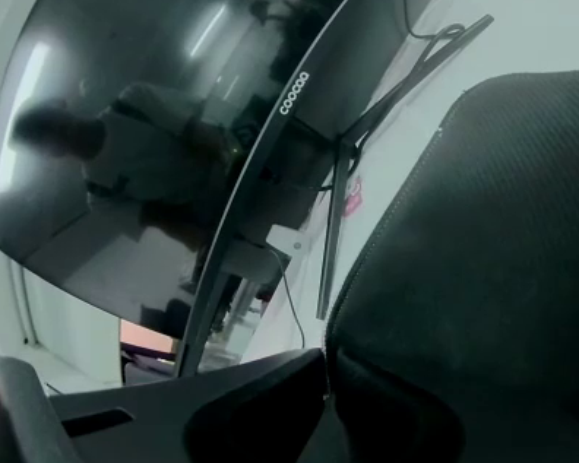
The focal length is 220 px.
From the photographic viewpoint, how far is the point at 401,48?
26.7cm

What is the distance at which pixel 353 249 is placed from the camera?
19.6cm

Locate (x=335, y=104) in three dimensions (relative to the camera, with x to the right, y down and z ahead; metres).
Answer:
(0.055, -0.166, 0.264)

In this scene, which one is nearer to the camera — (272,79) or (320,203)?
(272,79)

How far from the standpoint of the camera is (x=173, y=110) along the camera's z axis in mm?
180

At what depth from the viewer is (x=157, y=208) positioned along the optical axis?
206mm

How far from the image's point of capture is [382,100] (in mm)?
214

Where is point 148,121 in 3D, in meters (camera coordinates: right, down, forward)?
(-0.130, -0.098, 0.181)

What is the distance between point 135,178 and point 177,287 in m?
0.118

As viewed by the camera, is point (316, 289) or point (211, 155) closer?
point (211, 155)

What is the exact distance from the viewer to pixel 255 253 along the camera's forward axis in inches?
14.15

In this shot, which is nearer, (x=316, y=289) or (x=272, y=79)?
(x=272, y=79)

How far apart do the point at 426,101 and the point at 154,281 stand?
0.331 meters

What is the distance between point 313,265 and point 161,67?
26.0 cm

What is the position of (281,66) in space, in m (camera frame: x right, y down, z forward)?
(-0.012, -0.147, 0.176)

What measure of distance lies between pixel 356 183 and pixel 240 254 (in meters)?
0.211

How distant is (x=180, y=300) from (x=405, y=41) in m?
0.484

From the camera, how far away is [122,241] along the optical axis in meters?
0.212

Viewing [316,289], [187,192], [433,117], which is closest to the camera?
[433,117]

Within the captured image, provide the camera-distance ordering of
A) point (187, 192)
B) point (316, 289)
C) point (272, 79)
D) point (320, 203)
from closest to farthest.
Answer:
point (272, 79)
point (187, 192)
point (316, 289)
point (320, 203)

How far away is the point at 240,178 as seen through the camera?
20.4cm

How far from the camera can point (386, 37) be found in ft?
0.842

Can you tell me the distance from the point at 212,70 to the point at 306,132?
0.127 metres
